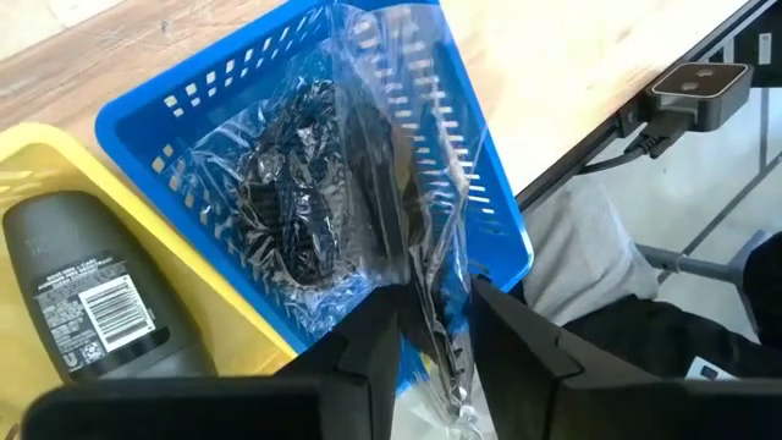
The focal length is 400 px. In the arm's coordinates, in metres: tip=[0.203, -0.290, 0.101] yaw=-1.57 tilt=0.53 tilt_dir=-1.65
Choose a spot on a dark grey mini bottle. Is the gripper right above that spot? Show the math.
Dark grey mini bottle: pixel (84, 293)
Where the gripper would land: (316, 200)
Offset right in the picture ≈ -0.088 m
Offset up in the picture ≈ -0.009 m
Picture right, in the arm's axes = (cos(yaw), sin(yaw)) = (cos(-1.57), sin(-1.57)) = (0.001, -1.000)
Picture up, in the arm's axes = (-sin(yaw), cos(yaw)) = (1.000, 0.001)
Move = offset right * picture right + offset up * picture up = -0.088 * (0.001, -1.000) + (-0.009) * (1.000, 0.001) = (-0.009, 0.088) m
Goal = tip + move = (0.203, -0.290) + (-0.009, 0.088) = (0.194, -0.202) m
Length of the move = sqrt((-0.009)^2 + 0.088^2) = 0.088 m
Lined up (within 0.02 m)? 0.088 >= 0.02, so no
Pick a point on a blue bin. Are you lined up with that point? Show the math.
Blue bin: pixel (146, 110)
Where the gripper would land: (316, 200)
Offset right in the picture ≈ -0.058 m
Offset up in the picture ≈ 0.048 m
Picture right, in the arm's axes = (cos(yaw), sin(yaw)) = (cos(-1.57), sin(-1.57)) = (0.001, -1.000)
Picture up, in the arm's axes = (-sin(yaw), cos(yaw)) = (1.000, 0.001)
Move = offset right * picture right + offset up * picture up = -0.058 * (0.001, -1.000) + 0.048 * (1.000, 0.001) = (0.048, 0.058) m
Goal = tip + move = (0.203, -0.290) + (0.048, 0.058) = (0.251, -0.232) m
Length of the move = sqrt(0.048^2 + 0.058^2) = 0.075 m
Lined up (within 0.02 m)? 0.075 >= 0.02, so no
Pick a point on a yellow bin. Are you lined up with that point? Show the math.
Yellow bin: pixel (29, 159)
Where the gripper would land: (316, 200)
Offset right in the picture ≈ -0.087 m
Offset up in the picture ≈ 0.036 m
Picture right, in the arm's axes = (cos(yaw), sin(yaw)) = (cos(-1.57), sin(-1.57)) = (0.001, -1.000)
Picture up, in the arm's axes = (-sin(yaw), cos(yaw)) = (1.000, 0.001)
Move = offset right * picture right + offset up * picture up = -0.087 * (0.001, -1.000) + 0.036 * (1.000, 0.001) = (0.036, 0.087) m
Goal = tip + move = (0.203, -0.290) + (0.036, 0.087) = (0.239, -0.203) m
Length of the move = sqrt(0.036^2 + 0.087^2) = 0.094 m
Lined up (within 0.02 m)? 0.094 >= 0.02, so no
